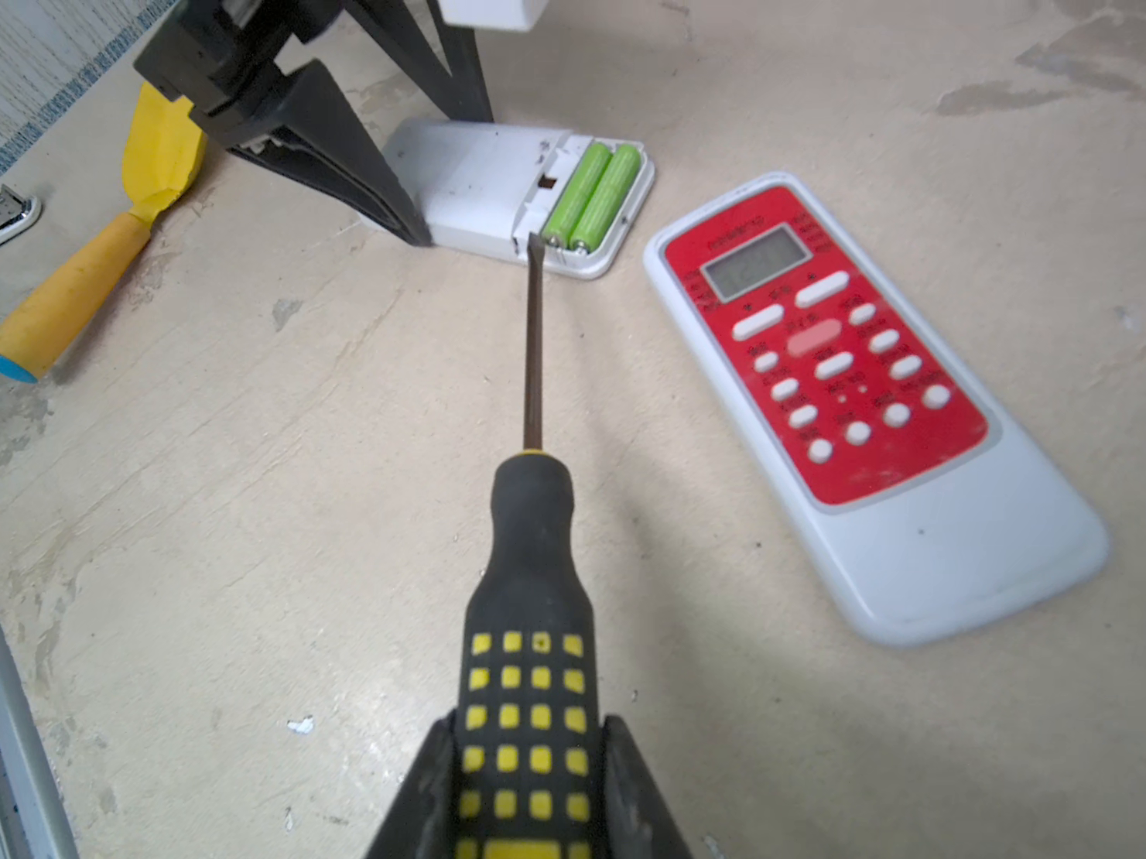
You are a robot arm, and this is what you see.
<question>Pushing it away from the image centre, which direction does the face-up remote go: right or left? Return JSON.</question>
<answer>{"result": "right"}</answer>
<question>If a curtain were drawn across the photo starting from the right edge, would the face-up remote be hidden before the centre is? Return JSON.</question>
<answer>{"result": "yes"}</answer>
